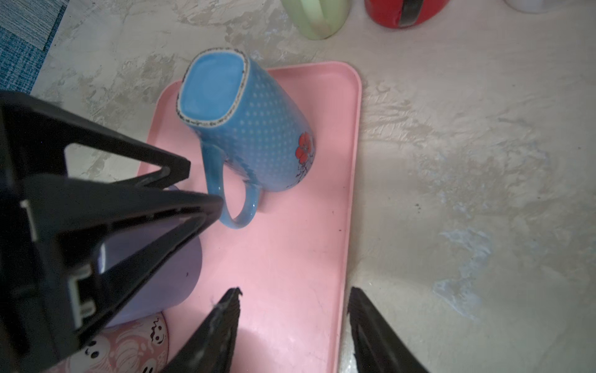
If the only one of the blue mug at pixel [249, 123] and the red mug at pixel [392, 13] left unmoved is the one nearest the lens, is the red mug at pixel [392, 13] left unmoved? no
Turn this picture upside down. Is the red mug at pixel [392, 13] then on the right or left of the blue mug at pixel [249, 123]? left
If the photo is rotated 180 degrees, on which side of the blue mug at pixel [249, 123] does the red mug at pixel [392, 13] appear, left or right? left
